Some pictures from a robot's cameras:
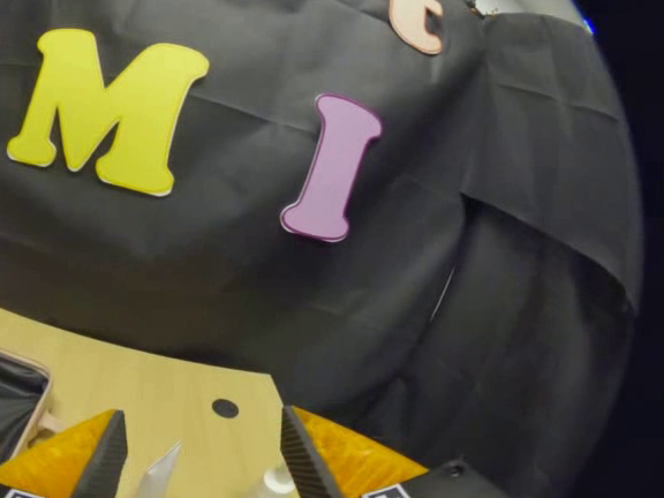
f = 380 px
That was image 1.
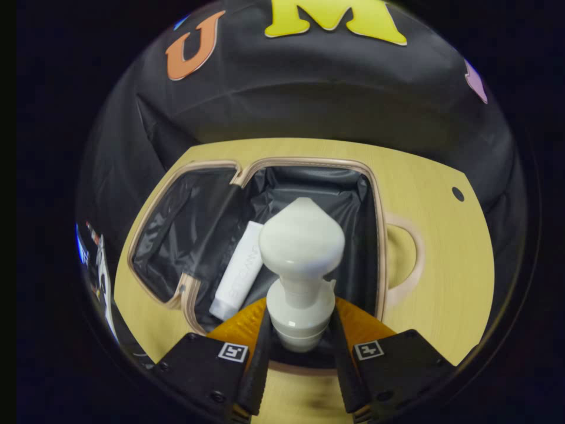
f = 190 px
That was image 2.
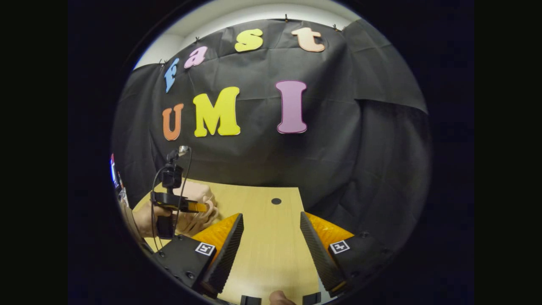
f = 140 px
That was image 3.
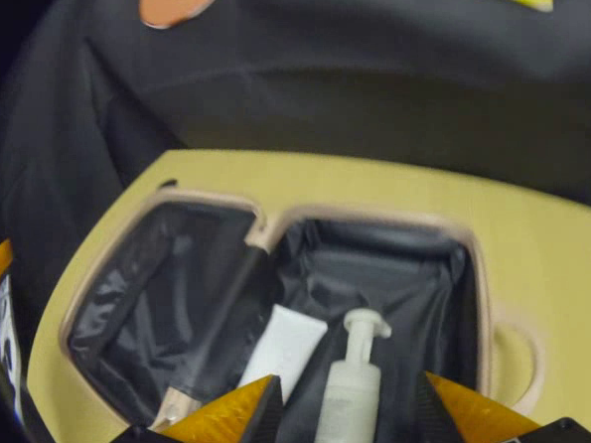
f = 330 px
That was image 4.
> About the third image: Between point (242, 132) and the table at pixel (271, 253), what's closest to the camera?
the table at pixel (271, 253)
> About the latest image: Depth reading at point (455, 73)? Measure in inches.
18.0 inches
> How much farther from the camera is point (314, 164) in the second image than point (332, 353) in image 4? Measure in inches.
2.0 inches
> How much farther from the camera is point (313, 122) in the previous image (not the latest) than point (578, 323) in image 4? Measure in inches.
17.9 inches
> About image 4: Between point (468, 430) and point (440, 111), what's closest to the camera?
point (468, 430)
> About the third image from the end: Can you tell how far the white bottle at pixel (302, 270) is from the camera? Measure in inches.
2.7 inches
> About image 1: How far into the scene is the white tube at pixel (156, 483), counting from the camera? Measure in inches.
11.3 inches
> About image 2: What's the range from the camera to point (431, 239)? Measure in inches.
11.3 inches
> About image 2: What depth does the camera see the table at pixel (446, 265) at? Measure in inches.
9.6 inches
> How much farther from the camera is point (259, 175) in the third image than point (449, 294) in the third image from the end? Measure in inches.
25.6 inches
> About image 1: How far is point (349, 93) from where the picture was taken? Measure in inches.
29.2 inches
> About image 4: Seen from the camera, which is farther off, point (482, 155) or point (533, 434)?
point (482, 155)
